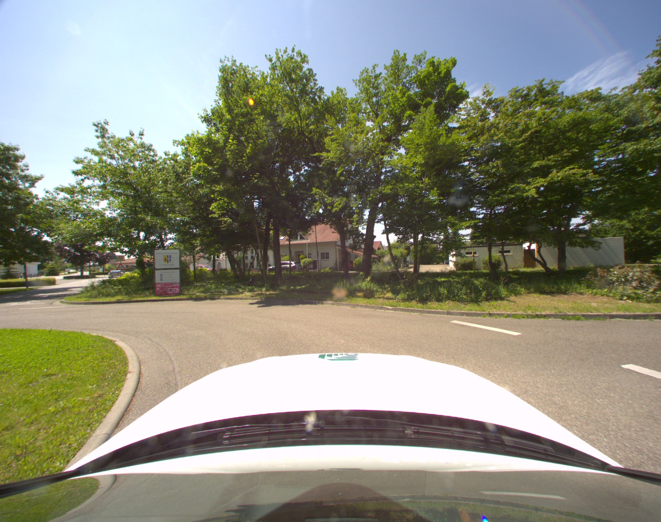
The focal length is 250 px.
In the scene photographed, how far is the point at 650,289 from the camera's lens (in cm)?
728

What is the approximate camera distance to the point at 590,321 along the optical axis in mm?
5685

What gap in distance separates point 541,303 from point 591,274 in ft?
10.1

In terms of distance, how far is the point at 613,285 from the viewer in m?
7.75

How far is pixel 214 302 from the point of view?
11021 mm

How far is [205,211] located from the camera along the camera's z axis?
16454mm

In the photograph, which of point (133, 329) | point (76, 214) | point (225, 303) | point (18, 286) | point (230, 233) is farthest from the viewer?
point (18, 286)

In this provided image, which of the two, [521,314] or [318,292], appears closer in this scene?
[521,314]

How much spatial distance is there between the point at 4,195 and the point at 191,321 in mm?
30234

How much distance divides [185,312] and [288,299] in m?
3.88

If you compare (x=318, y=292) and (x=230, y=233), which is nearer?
(x=318, y=292)

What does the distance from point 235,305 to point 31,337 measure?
517cm

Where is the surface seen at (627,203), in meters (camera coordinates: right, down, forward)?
(12.56, -2.37, 10.61)

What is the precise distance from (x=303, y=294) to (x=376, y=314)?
5486mm

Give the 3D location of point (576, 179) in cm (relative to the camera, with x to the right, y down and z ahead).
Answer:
(823, -271, 843)

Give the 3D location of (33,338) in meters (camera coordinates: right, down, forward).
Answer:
(-6.35, 1.63, 5.20)

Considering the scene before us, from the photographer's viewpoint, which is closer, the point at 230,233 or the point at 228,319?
the point at 228,319

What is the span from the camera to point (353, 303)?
8.86 meters

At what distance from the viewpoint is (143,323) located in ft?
23.1

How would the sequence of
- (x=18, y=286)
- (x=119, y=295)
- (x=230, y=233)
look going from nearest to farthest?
(x=119, y=295), (x=230, y=233), (x=18, y=286)

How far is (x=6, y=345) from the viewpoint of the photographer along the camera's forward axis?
15.2 ft

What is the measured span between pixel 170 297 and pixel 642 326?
16836 millimetres

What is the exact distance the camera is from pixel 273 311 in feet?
26.7
